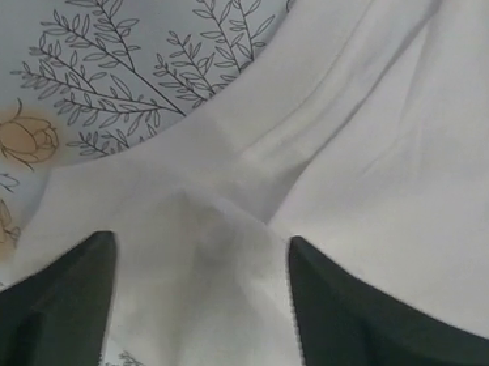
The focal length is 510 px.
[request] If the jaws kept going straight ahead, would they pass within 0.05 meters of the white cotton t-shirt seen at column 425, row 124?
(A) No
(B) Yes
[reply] (A) No
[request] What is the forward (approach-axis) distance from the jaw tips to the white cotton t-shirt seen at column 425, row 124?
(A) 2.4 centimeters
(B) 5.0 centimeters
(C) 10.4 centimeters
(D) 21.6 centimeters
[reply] (B) 5.0 centimeters
